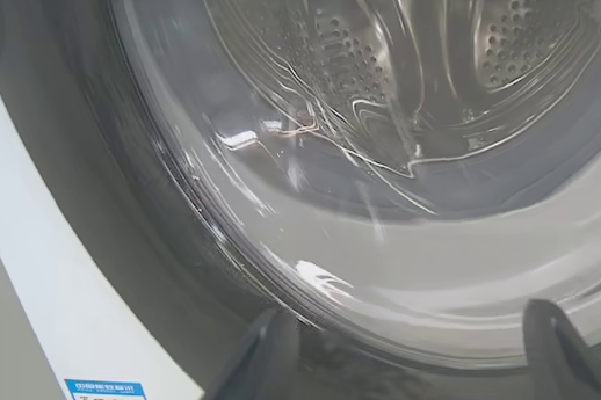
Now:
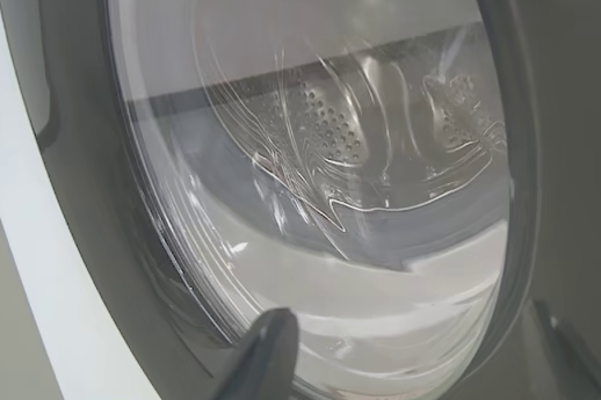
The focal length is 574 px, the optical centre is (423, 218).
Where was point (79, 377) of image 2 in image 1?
[70, 348]
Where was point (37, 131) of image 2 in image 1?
out of view
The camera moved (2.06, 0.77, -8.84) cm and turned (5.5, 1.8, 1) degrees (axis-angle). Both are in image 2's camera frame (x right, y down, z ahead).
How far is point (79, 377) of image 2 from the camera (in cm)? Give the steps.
In image 1: (70, 348)
Lens distortion: small
Without the rotation = (70, 348) rotated by (-5.5, -1.8, -1) degrees = (37, 417)
Disparity in x = 37 - 79 = -42 px
Pixels from centre = 37 - 423 = -386 px
Depth = (focal length * move right - pixels from centre * move ahead) / disparity = (574 * 2.06 - (-386) * (-8.84)) / (-42) = (1182.44 - 3412.24) / (-42) = -2229.8 / (-42) = 53.1 cm
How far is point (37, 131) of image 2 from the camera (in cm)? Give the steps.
In image 1: out of view, so can't triangulate
Depth by eye ≈ 38.7 cm
